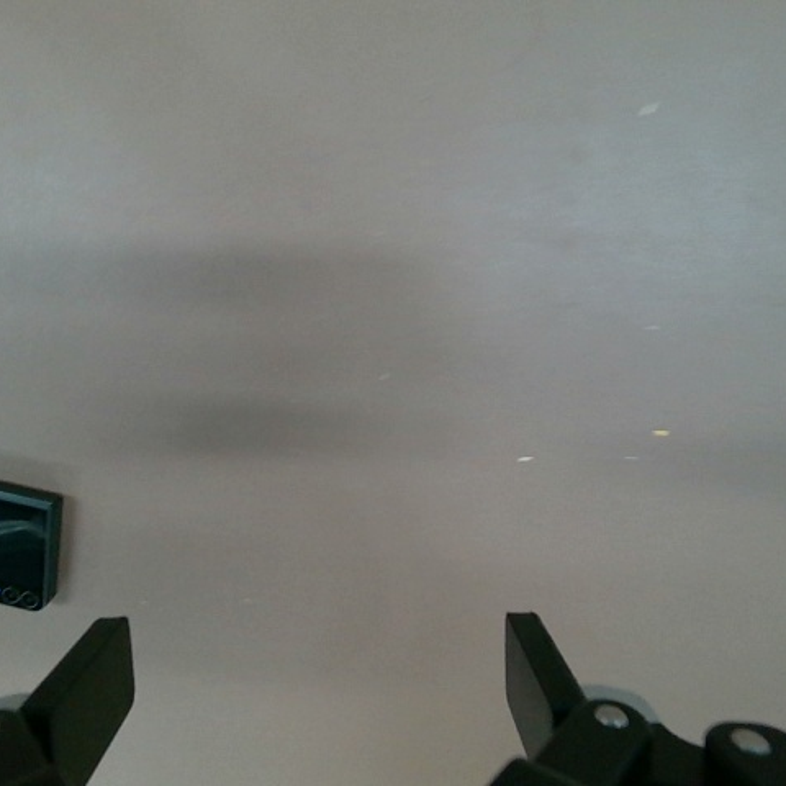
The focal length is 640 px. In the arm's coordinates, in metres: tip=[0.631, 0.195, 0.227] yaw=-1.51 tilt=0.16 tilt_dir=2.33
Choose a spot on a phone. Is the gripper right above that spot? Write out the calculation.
Phone: pixel (2, 524)
Spot straight below the gripper: (384, 412)
Error right in the image ≈ -0.248 m
Error up in the image ≈ -0.074 m
Image right, in the arm's axes = (cos(yaw), sin(yaw)) = (cos(-1.51), sin(-1.51)) = (0.061, -0.998)
Image up, in the arm's axes = (-sin(yaw), cos(yaw)) = (0.998, 0.061)
Move = error right * image right + error up * image up = -0.248 * (0.061, -0.998) + (-0.074) * (0.998, 0.061) = (-0.089, 0.243) m
New position = tip + move = (0.631, 0.195) + (-0.089, 0.243) = (0.542, 0.438) m
Distance to move = sqrt((-0.089)^2 + 0.243^2) = 0.259 m
Lined up (within 0.02 m)? 0.259 >= 0.02, so no
